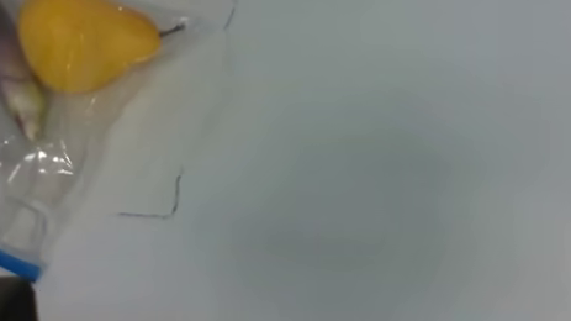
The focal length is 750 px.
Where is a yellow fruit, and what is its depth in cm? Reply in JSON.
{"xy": [80, 37], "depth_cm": 51.2}
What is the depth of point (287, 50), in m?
0.561
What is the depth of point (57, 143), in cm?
50.0
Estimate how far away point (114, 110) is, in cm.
51.9
